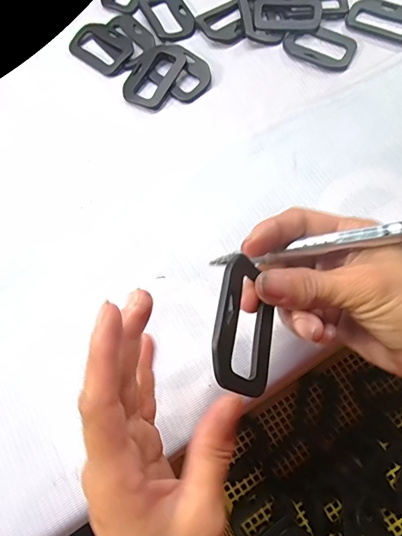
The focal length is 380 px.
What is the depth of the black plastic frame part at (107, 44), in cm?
34.4
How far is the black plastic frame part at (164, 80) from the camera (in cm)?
32.9
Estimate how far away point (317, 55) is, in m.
0.335
